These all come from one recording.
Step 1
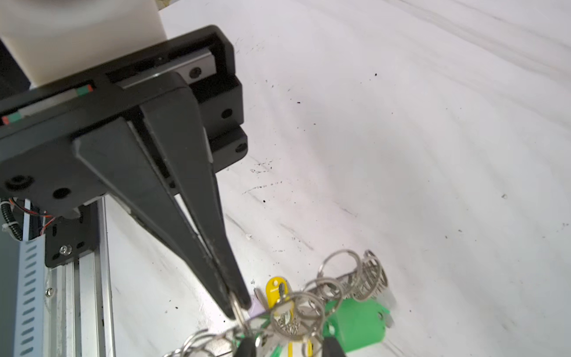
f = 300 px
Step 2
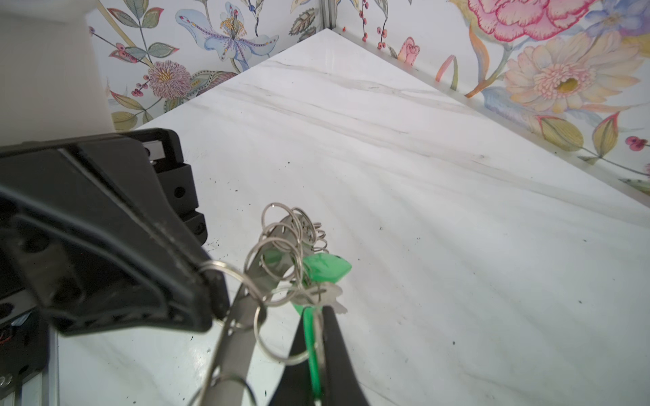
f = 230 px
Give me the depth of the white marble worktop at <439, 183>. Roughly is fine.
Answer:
Its depth is about 34cm.
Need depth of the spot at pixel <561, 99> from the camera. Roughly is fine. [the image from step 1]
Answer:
About 30cm from the camera.
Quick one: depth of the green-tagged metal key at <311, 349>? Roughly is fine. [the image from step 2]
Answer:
I'd estimate 7cm.
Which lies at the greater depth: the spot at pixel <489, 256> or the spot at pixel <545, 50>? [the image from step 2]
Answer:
Looks like the spot at pixel <545, 50>.
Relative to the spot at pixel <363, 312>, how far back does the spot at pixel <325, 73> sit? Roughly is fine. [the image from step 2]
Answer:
25cm behind.
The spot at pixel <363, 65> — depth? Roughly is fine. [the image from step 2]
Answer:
I'd say 52cm.
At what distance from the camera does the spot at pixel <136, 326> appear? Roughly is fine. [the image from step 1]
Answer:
31cm or so.
